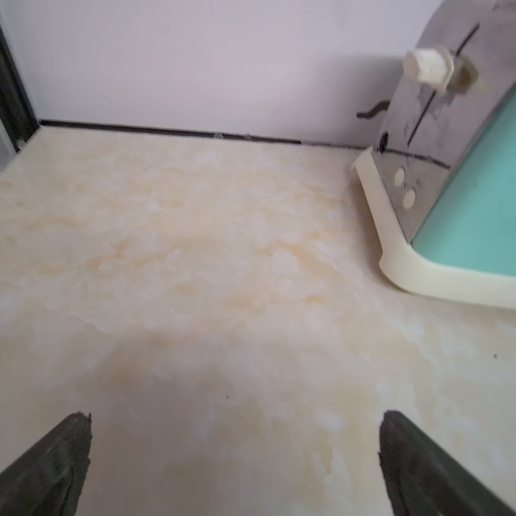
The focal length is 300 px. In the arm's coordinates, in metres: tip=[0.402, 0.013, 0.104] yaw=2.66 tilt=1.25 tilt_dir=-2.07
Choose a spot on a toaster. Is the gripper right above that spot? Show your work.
Toaster: at (509, 174)
Spot straight below the gripper: (219, 490)
Offset right in the picture ≈ 0.159 m
Offset up in the picture ≈ 0.124 m
Picture right, in the arm's axes = (cos(yaw), sin(yaw)) = (cos(2.66), sin(2.66)) = (-0.886, 0.463)
Picture up, in the arm's axes = (-sin(yaw), cos(yaw)) = (-0.463, -0.886)
Move = offset right · picture right + offset up · picture up = 0.159 · (-0.886, 0.463) + 0.124 · (-0.463, -0.886) = (-0.198, -0.036) m
Goal = tip + move = (0.402, 0.013) + (-0.198, -0.036) = (0.204, -0.023) m
Distance to move = √((-0.198)² + (-0.036)²) = 0.201 m
Lined up (within 0.02 m)? 0.201 ≥ 0.02, so no
